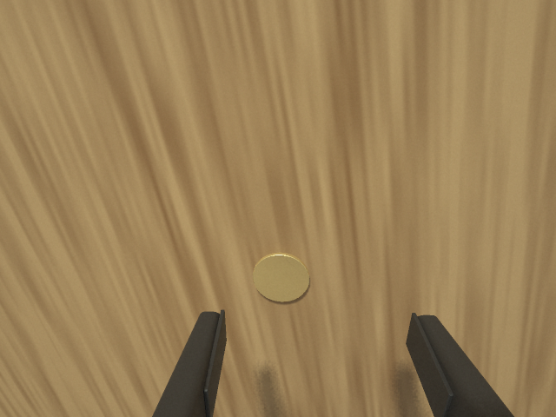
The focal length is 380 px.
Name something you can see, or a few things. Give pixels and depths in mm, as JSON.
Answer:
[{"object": "coin", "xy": [281, 277], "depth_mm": 158}]

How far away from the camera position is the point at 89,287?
0.567 ft

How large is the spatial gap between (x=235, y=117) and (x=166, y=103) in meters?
0.025

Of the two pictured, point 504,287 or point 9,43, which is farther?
point 504,287

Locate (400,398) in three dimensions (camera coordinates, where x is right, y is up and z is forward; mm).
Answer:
(60, -93, 184)

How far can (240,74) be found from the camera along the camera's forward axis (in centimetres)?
12.7

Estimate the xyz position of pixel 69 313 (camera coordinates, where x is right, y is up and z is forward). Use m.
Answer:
(-0.100, -0.050, 0.181)

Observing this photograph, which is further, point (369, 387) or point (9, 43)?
point (369, 387)

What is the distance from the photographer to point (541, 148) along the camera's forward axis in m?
0.128

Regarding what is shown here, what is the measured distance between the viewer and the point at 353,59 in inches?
4.81

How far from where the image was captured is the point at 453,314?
0.160m

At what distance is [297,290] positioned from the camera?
0.525 feet

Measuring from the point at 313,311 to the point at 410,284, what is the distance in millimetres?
43

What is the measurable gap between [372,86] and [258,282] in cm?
9.0

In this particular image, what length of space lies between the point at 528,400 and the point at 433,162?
13.1cm

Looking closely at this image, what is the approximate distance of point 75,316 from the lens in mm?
181

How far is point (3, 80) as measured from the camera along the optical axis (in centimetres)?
13.6
